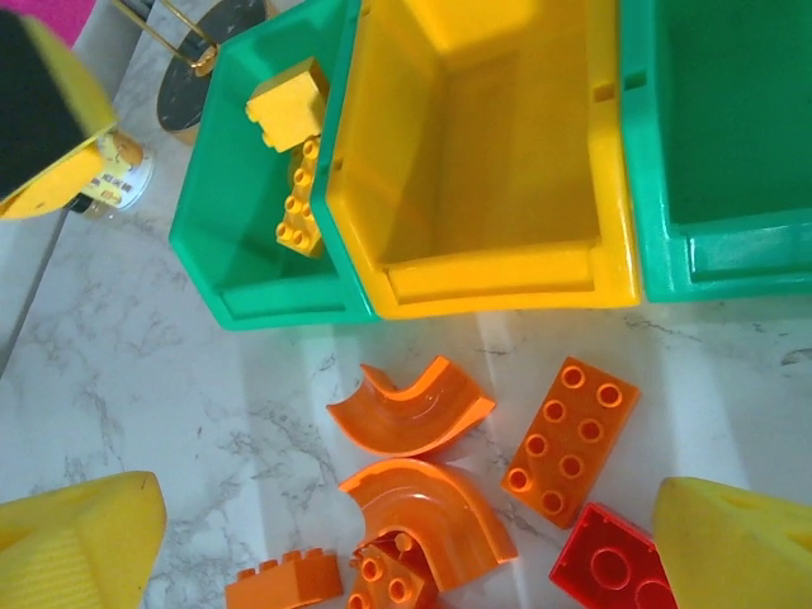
Would a robot that picked up the red lego at (607, 567) and carried it to the yellow-orange plastic bin at (477, 193) need to move it farther from the camera or closer to the camera?
(A) closer (B) farther
B
Moving the red lego at (607, 567) horizontally to reach the yellow-orange plastic bin at (477, 193): right or left?
(A) right (B) left
B
With an aperture of 0.017 meters, is the gripper too narrow for the orange lego at (574, 432)?
(A) Yes (B) No
A
Seen from the wrist camera, is moving the orange lego at (574, 432) toward the orange brick at (306, 580) a move to the right or to the left?
(A) left (B) right
A
Which direction on screen, down or up, brings the orange lego at (574, 432) to the red lego at (607, 567)?
(A) up (B) down
B
